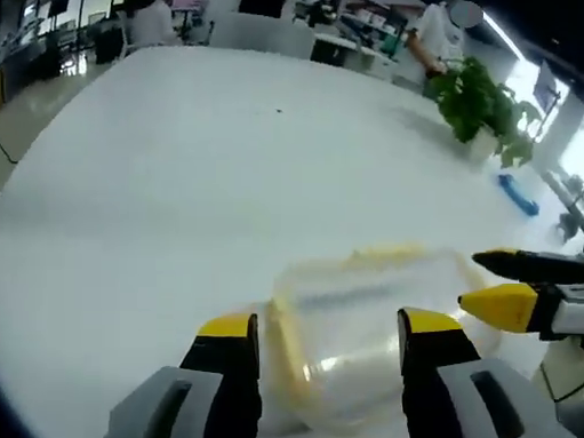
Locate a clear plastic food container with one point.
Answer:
[356, 344]

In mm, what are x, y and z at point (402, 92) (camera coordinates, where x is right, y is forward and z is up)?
(531, 983, 626)

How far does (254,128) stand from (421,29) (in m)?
1.350

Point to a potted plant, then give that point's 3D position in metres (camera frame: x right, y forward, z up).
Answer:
(481,110), at (0.495, 0.446, 0.285)

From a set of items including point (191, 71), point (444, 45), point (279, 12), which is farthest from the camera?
point (279, 12)

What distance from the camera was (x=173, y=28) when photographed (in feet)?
4.756

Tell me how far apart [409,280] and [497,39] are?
6.014m

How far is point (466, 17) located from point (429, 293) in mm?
1622

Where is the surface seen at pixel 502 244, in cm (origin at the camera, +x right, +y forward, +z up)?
(39.7, 33.3, -5.8)

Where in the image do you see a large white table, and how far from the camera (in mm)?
(127, 190), 232 mm

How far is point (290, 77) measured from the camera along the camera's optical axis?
24.87 inches

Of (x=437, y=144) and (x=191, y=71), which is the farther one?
(x=437, y=144)

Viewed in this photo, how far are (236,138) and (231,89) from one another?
214mm

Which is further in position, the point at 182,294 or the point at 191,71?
the point at 191,71

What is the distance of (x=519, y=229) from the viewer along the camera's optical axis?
393 millimetres

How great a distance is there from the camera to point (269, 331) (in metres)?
0.180

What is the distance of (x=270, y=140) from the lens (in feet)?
1.180

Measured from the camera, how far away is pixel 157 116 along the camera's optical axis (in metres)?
0.342

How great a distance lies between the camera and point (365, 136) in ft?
1.496

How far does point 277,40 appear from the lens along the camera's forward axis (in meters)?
0.829
